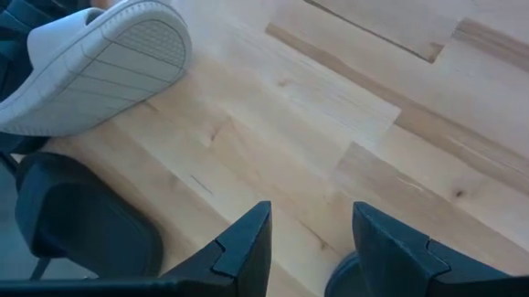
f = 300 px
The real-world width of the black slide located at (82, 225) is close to 3.7 inches.
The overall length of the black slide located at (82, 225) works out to 6.5 inches.
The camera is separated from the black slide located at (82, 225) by 12.8 inches.
